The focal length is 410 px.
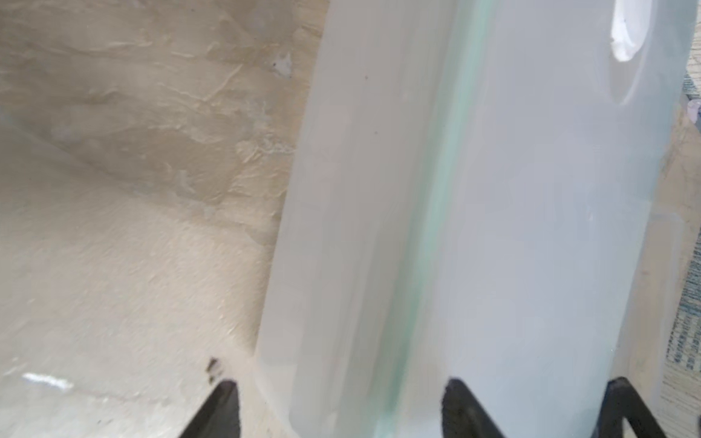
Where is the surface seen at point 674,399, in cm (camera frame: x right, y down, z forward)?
(44.6, 22.8, 60.2)

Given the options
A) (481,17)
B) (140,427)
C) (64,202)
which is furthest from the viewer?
(140,427)

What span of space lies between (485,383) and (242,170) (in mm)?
98

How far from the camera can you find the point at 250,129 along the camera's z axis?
135mm

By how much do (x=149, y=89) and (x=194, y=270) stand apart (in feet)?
0.182

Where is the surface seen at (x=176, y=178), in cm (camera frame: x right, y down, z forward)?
(-5.4, -1.2, 12.5)

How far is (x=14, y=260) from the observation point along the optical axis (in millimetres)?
105

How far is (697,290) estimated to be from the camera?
592 millimetres

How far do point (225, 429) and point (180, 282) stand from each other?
56mm

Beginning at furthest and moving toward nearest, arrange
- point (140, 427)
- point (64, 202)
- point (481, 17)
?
point (140, 427) > point (64, 202) > point (481, 17)

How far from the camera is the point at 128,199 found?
0.118 meters

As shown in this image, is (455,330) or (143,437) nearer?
(455,330)

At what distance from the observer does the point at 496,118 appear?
0.100 m

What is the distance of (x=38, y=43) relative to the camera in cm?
9.6

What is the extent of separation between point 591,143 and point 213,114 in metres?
0.125

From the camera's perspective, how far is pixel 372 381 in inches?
3.92

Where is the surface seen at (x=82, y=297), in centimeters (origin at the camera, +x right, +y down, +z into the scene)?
(-7.6, 2.0, 11.7)

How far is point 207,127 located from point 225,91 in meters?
0.013

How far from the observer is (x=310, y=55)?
14.3 centimetres

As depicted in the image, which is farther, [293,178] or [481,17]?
[293,178]

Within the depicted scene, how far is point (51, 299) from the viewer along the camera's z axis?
0.112 metres

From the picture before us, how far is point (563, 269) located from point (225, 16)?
136 millimetres

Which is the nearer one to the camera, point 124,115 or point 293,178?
point 124,115
